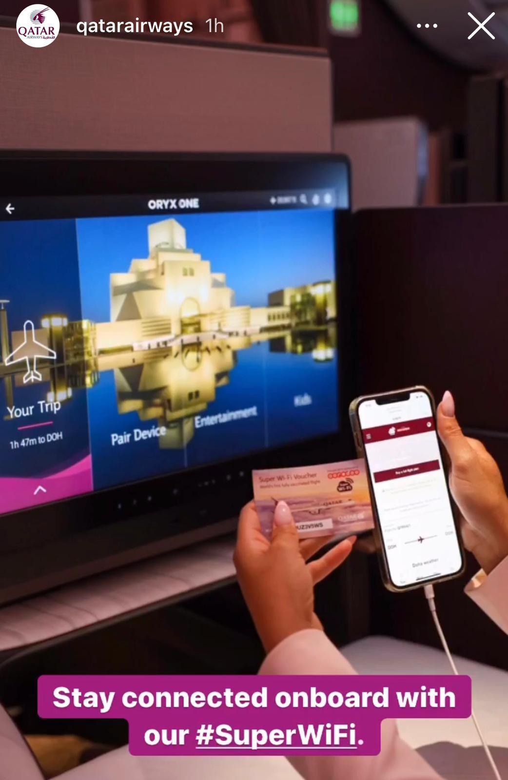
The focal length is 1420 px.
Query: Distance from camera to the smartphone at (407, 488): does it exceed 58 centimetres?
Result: Yes
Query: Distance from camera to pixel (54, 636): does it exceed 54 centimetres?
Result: Yes
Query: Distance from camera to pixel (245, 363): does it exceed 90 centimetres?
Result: Yes
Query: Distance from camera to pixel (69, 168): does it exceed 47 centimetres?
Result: Yes
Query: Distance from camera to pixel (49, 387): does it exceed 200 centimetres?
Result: No
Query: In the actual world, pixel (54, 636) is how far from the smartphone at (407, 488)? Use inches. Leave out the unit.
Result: 11.6
